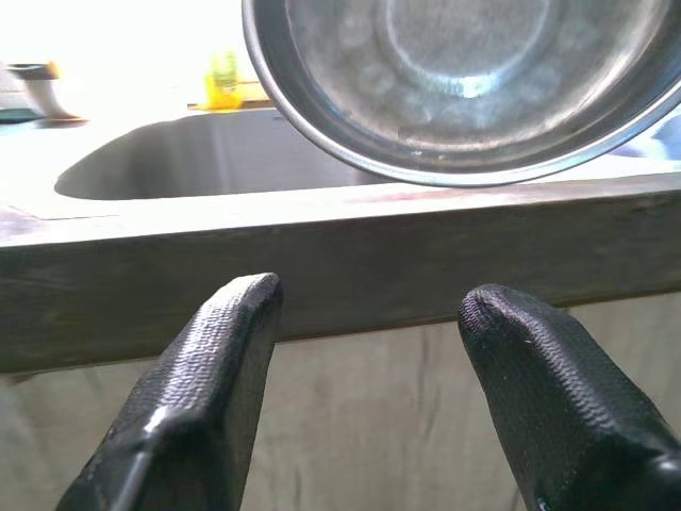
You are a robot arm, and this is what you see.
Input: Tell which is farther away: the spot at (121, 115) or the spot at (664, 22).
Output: the spot at (121, 115)
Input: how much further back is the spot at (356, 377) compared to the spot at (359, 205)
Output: 0.089 meters
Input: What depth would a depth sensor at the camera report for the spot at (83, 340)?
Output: 0.271 meters
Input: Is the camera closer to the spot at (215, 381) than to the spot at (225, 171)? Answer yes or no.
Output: yes
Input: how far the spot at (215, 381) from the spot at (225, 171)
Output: 0.699 meters
